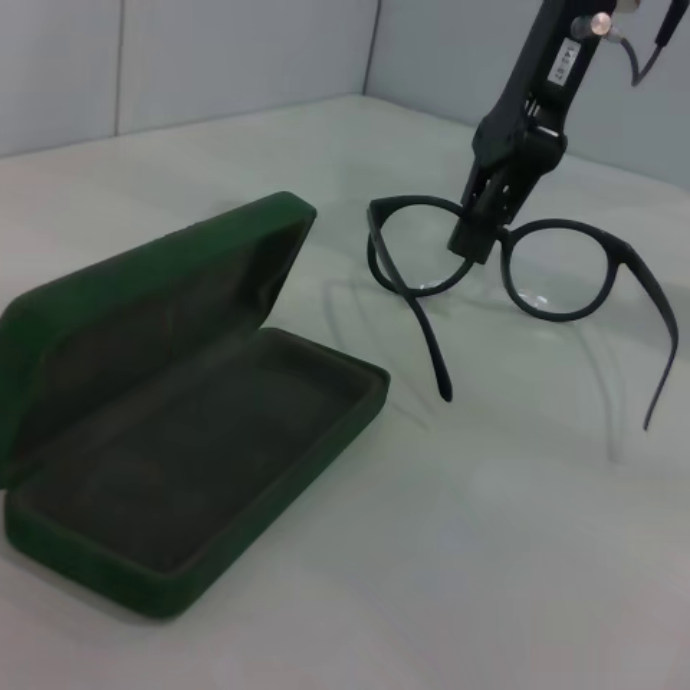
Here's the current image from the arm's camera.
Width-wise, the case comes in at 10 cm.
